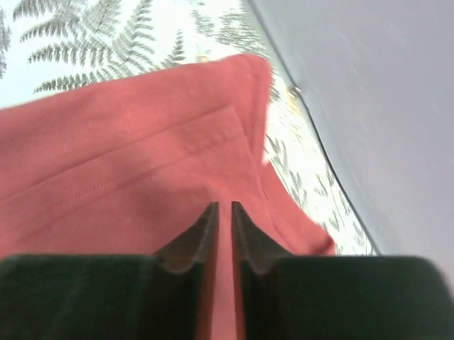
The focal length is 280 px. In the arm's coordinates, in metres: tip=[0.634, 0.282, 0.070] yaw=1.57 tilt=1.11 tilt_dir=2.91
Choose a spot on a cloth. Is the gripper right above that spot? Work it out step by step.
Cloth: pixel (114, 164)
Spot straight below the gripper: (200, 212)
Offset right in the image ≈ -0.055 m
Offset up in the image ≈ 0.026 m
Image right, in the arm's axes = (cos(yaw), sin(yaw)) = (cos(1.57), sin(1.57)) = (0.001, 1.000)
Image up, in the arm's axes = (-sin(yaw), cos(yaw)) = (-1.000, 0.001)
Move = offset right × image right + offset up × image up = -0.055 × (0.001, 1.000) + 0.026 × (-1.000, 0.001) = (-0.026, -0.055) m
Target = tip + move = (0.634, 0.282) + (-0.026, -0.055) = (0.608, 0.227) m
Length of the move = √((-0.026)² + (-0.055)²) = 0.061 m
Lined up (within 0.02 m)? 0.061 ≥ 0.02, so no
